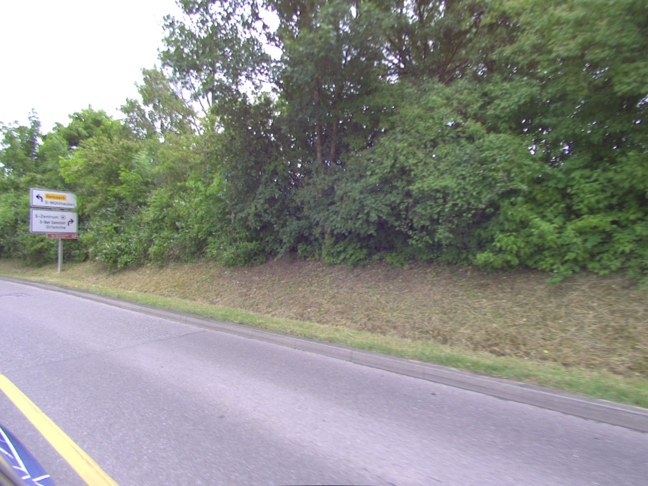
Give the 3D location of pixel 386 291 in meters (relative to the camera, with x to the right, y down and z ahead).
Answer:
(1.15, 0.87, 7.42)

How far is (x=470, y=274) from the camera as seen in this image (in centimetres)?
691

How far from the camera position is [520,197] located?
21.0 ft

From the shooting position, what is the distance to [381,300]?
719cm

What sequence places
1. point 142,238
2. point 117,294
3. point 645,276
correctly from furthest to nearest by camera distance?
point 142,238 → point 117,294 → point 645,276

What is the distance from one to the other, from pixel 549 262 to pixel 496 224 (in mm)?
1067

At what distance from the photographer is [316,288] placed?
8.42 metres

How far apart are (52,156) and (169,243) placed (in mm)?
13488

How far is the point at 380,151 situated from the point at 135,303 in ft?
21.0

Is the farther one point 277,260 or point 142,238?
point 142,238

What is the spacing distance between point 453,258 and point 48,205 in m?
17.7

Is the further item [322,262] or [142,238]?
[142,238]

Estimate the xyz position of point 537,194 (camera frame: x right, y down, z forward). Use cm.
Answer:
(325, -72, 612)

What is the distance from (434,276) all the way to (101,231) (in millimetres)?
14082

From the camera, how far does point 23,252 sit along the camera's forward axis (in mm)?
20931

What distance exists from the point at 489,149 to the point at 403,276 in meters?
2.71

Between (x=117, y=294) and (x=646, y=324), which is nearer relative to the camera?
(x=646, y=324)

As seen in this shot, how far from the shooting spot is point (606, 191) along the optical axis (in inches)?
221

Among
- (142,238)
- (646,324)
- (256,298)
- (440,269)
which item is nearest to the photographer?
(646,324)

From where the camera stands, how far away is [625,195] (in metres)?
6.01

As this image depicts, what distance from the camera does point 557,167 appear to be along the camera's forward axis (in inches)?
237

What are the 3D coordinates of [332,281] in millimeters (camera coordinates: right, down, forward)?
(187, 786, 8464)

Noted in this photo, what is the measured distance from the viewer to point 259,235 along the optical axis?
10.7 meters
